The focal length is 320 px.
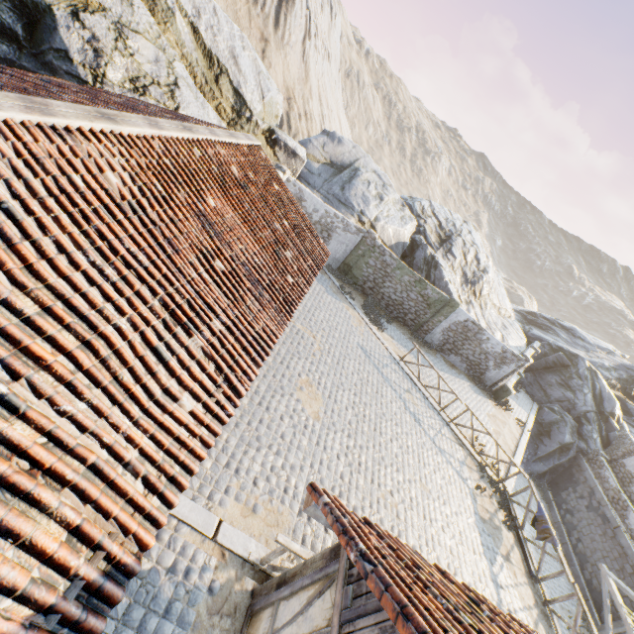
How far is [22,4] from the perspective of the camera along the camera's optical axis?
362 inches

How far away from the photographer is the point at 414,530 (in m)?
8.86

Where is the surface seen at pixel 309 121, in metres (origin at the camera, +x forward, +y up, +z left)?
(35.81, 22.10, 0.84)

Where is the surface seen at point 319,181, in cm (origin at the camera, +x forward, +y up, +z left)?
(1916, 817, -15)

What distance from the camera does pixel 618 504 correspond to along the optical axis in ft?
63.0

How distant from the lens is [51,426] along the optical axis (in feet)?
8.48

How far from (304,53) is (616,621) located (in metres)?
51.0

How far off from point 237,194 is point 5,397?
591cm

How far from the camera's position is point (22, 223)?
122 inches

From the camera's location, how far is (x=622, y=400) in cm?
2834

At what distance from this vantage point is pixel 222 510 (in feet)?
20.6

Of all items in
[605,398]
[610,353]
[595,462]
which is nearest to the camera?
[595,462]

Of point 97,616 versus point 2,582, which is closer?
point 2,582

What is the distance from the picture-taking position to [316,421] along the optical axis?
9562 millimetres

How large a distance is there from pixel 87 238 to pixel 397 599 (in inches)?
179

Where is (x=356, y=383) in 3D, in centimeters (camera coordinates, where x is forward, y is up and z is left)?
(1224, -258, -151)

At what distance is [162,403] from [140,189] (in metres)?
3.24

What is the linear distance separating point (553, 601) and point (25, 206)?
15.5m

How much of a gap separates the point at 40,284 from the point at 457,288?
75.0 ft

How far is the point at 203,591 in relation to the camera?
5258 millimetres

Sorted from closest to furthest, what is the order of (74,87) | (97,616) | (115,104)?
(97,616) < (115,104) < (74,87)

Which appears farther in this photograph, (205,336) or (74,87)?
(74,87)

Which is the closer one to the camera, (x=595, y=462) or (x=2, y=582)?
(x=2, y=582)
